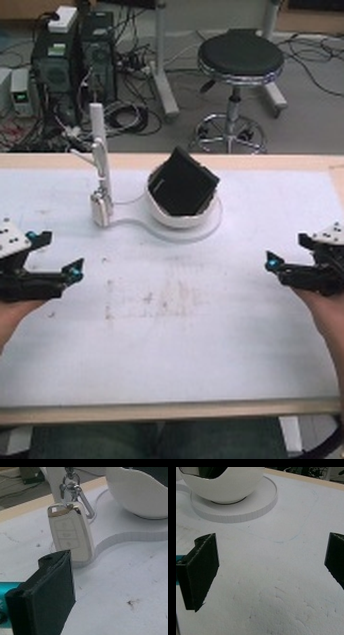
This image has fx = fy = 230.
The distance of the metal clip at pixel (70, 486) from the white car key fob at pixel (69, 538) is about 5 cm.
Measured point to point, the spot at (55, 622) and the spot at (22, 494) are 209 cm apart.
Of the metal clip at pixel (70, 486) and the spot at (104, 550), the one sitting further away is the spot at (104, 550).
